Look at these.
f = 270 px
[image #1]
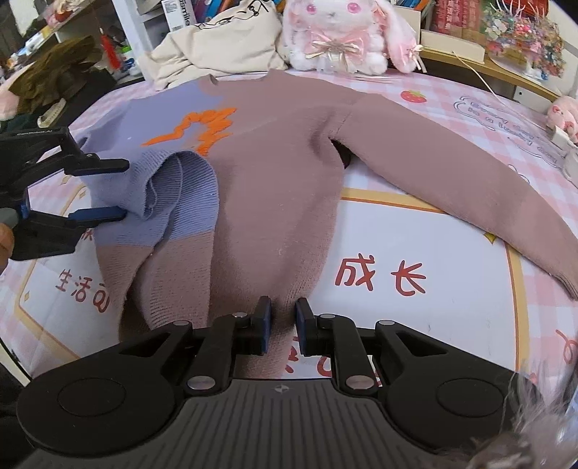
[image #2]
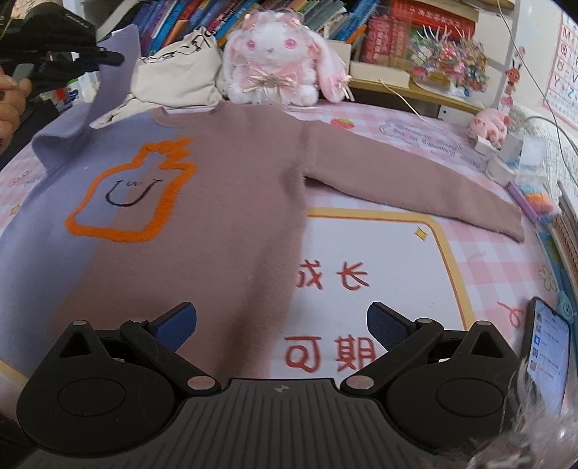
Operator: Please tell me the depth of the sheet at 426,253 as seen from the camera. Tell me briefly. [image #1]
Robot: I'd estimate 0.178 meters.
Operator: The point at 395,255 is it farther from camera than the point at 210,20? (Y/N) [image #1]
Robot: N
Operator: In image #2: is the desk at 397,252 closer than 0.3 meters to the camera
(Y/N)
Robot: Y
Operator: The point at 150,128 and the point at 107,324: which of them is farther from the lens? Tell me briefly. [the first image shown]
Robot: The point at 150,128 is more distant.
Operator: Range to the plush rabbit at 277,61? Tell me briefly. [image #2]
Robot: Its depth is about 0.357 meters.
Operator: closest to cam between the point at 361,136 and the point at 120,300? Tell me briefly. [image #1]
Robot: Looks like the point at 120,300.
